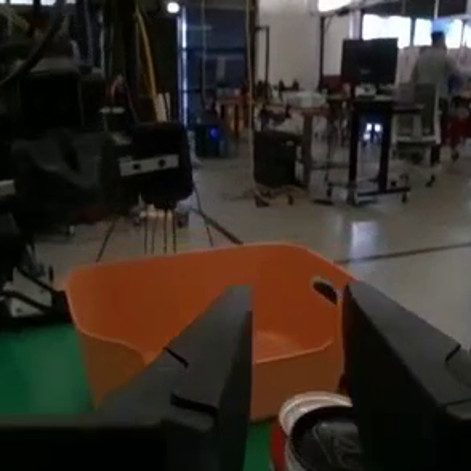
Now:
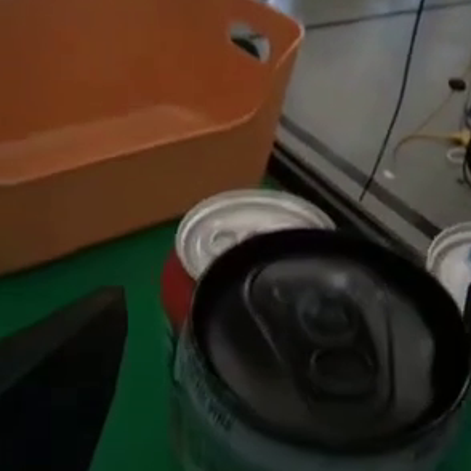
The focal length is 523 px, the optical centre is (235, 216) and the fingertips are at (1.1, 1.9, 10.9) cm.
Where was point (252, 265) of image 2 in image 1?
[316, 420]
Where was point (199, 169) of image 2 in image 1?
[289, 380]
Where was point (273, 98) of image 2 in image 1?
[343, 332]
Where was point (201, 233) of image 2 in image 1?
[292, 412]
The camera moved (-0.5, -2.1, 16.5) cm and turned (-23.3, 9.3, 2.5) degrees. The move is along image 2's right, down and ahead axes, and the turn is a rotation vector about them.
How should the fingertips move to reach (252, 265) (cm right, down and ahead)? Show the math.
In image 1: (316, 420)
Lens distortion: small
Without the rotation = (316, 420) rotated by (23.3, -9.3, -2.5) degrees = (230, 195)
Parallax in y = 195 − 265 = -70 px
Pixels from centre = 195 − 216 = -21 px
Depth = (focal length × move down − pixels from centre × move ahead) ÷ parallax = (523 × (-2.1) − (-21) × 16.5) ÷ (-70) = (-1098.3 − (-346.5)) ÷ (-70) = -751.8 ÷ (-70) = 10.7 cm
Right of the camera = (x − centre x) × depth ÷ focal length = (252 − 235) × 10.7 ÷ 523 = 0.3 cm
Down from the camera = (y − centre y) × depth ÷ focal length = (265 − 216) × 10.7 ÷ 523 = 1.0 cm
Offset = (right, down, depth) − fingertips = (0.3, 1.0, 10.7) − (1.1, 1.9, 10.9) = (-0.8, -0.9, -0.2) cm
Between the fingers? yes
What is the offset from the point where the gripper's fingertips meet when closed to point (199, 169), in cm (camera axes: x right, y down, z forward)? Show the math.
In image 1: (289, 380)
Lens distortion: small
Without the rotation = (289, 380) rotated by (23.3, -9.3, -2.5) degrees = (204, 161)
Parallax in y = 161 − 169 = -8 px, too small to triangulate
Depth by eye ≈ 33.7 cm
Right of the camera = (x − centre x) × depth ÷ focal length = (199 − 235) × 33.7 ÷ 523 = -2.3 cm
Down from the camera = (y − centre y) × depth ÷ focal length = (169 − 216) × 33.7 ÷ 523 = -3.0 cm
Offset = (right, down, depth) − fingertips = (-2.3, -3.0, 33.7) − (1.1, 1.9, 10.9) = (-3.4, -4.9, 22.8) cm
Between the fingers? no
